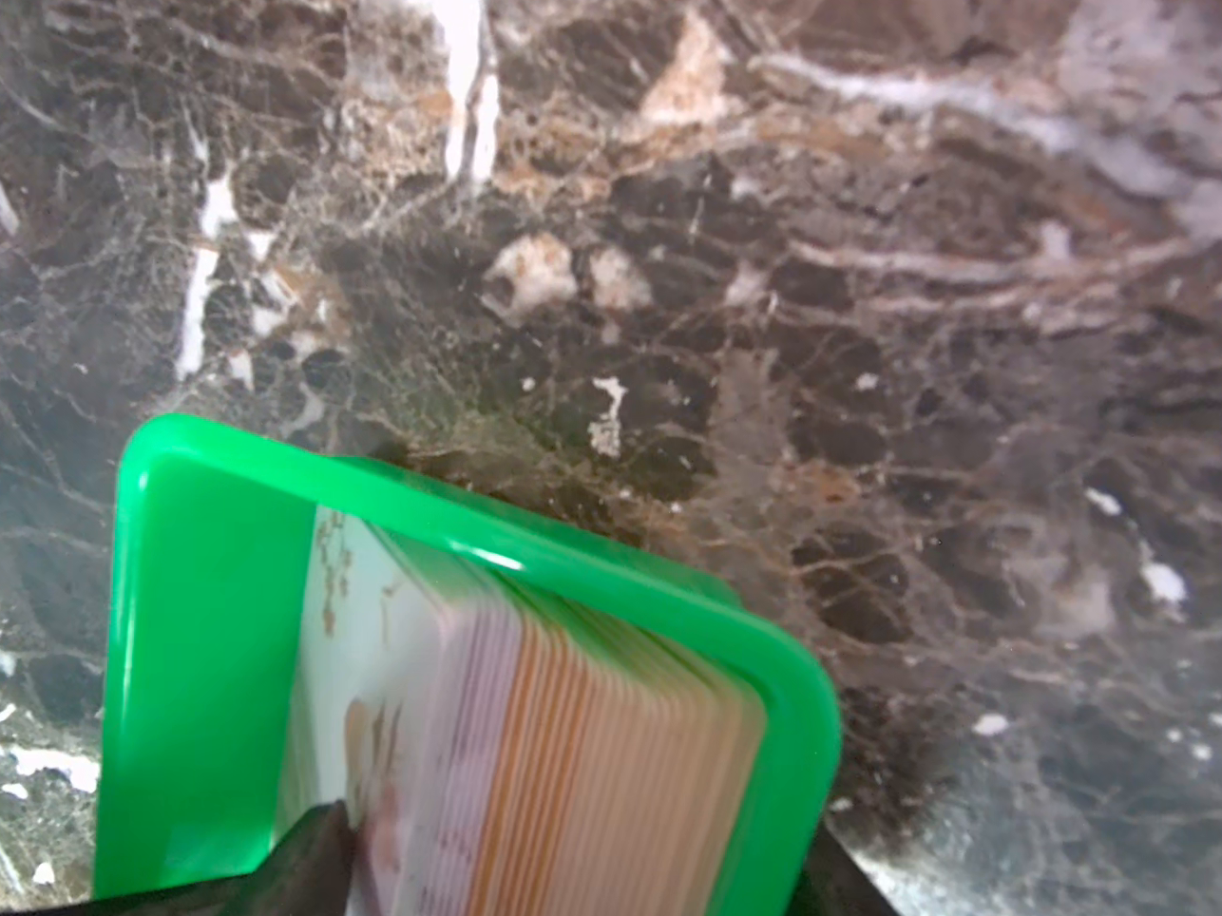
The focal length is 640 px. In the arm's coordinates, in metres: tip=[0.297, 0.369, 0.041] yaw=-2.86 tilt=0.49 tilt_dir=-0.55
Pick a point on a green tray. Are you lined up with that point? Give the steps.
Green tray: at (208, 463)
Where the gripper would land: (545, 842)
Error right in the image ≈ -0.040 m
Error up in the image ≈ 0.052 m
Image right, in the arm's axes = (cos(yaw), sin(yaw)) = (cos(-2.86), sin(-2.86)) = (-0.961, -0.278)
Image up, in the arm's axes = (-sin(yaw), cos(yaw)) = (0.278, -0.961)
Move = error right × image right + error up × image up = -0.040 × (-0.961, -0.278) + 0.052 × (0.278, -0.961) = (0.053, -0.039) m
Target = tip + move = (0.297, 0.369) + (0.053, -0.039) = (0.350, 0.330) m
Length of the move = √(0.053² + (-0.039)²) = 0.066 m
Lined up (within 0.02 m)? 0.066 ≥ 0.02, so no
